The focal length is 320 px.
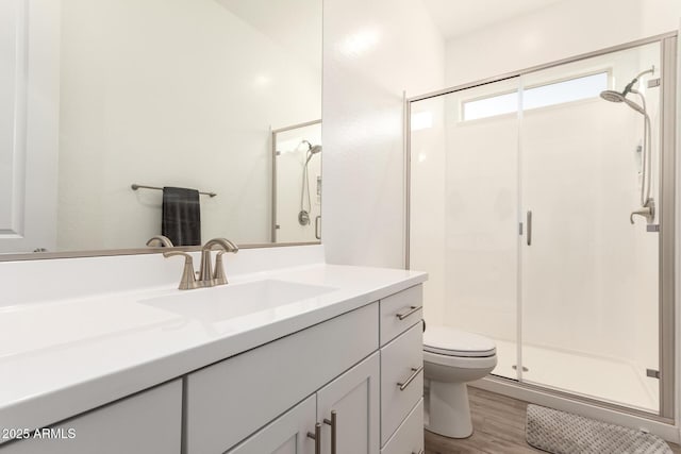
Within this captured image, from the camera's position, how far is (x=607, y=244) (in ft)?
7.51

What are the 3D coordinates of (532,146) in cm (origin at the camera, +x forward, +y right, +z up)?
(252, 152, 64)

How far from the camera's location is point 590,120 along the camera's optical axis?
233cm

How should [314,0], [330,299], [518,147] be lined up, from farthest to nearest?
1. [518,147]
2. [314,0]
3. [330,299]

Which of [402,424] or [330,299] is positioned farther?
[402,424]

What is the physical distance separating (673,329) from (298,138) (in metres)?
2.03

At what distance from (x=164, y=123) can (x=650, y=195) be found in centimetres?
238

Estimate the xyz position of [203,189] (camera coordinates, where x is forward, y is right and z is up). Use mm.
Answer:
(1035, -446, 121)

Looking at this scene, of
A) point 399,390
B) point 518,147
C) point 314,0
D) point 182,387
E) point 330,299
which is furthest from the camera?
point 518,147

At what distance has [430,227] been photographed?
2572mm

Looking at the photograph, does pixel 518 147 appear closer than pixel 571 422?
No

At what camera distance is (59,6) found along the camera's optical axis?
0.74 meters

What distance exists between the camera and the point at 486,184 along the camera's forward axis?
2.56 m

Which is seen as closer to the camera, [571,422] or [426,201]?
[571,422]

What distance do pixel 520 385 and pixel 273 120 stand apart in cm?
204

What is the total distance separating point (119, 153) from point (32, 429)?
2.34ft

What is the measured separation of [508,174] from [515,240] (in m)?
0.52

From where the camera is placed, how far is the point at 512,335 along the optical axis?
2.42m

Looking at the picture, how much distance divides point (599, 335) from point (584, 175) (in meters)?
1.18

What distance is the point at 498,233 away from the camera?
2461 mm

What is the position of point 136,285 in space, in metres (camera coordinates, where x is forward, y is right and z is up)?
(0.83, -0.53, -0.15)

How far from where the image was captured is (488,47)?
2910 millimetres

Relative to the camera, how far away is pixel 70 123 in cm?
74
